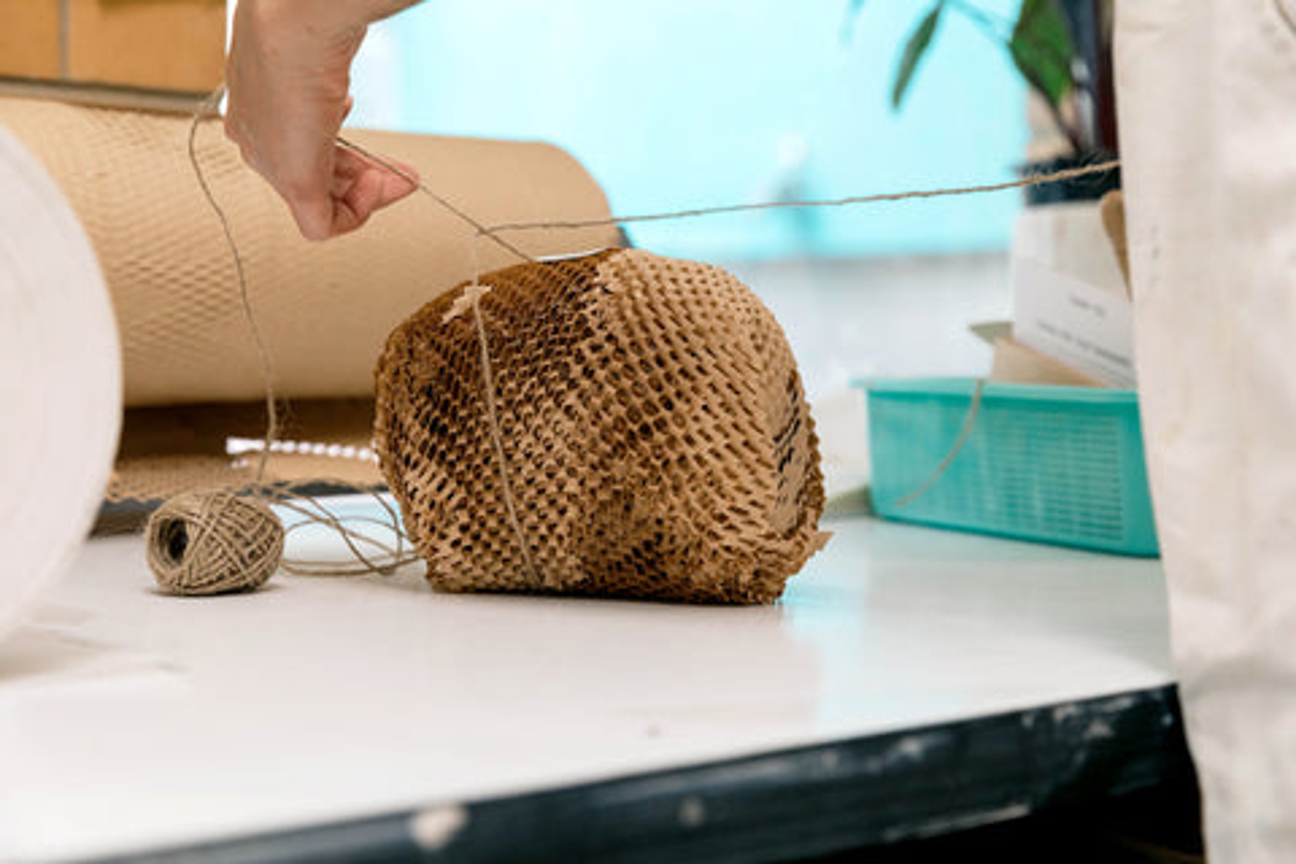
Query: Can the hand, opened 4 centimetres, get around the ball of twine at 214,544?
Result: No
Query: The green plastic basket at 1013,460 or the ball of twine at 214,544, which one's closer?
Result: The ball of twine
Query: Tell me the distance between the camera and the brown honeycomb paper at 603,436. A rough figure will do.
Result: About 100 centimetres
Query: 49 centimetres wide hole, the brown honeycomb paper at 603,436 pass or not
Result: Yes
